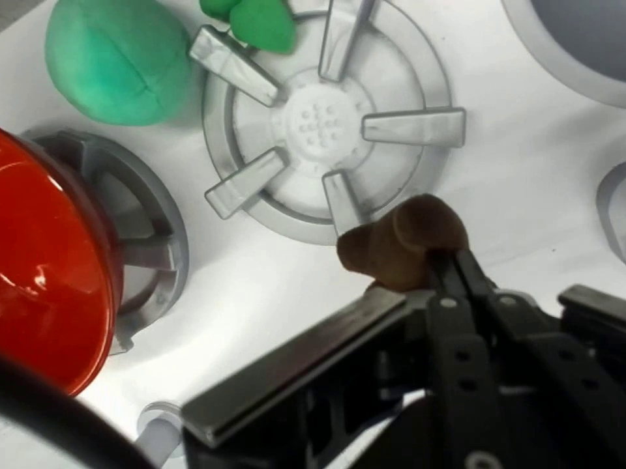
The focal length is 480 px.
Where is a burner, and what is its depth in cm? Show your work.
Pixel: (334, 124)
Edge pixels: (205, 133), (451, 106)
Size in the image = √((451 − 205)² + (133 − 106)²) = 247 px
Real size ≈ 13.4 cm
Depth = focal length × real size / size in the image = 480 × 13.4 / 247 = 26.0 cm
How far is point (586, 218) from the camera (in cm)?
24.5
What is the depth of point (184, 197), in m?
0.286
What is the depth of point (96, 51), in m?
0.204
